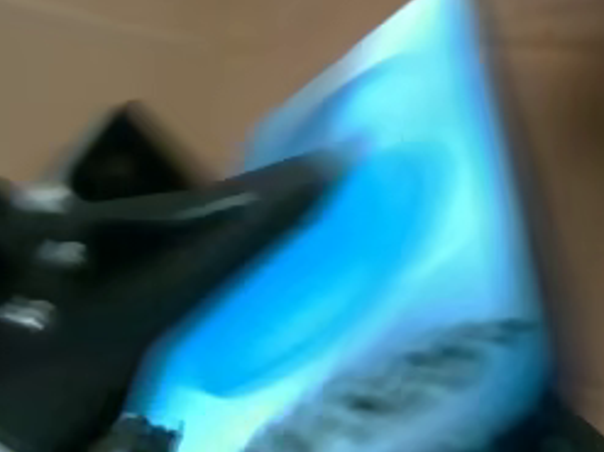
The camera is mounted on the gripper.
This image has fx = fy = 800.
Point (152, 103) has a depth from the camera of 83.1 centimetres.
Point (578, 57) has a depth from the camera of 34.2 centimetres.
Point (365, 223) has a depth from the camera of 13.2 centimetres.
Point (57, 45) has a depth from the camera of 79.4 centimetres.
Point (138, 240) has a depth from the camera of 15.6 centimetres.
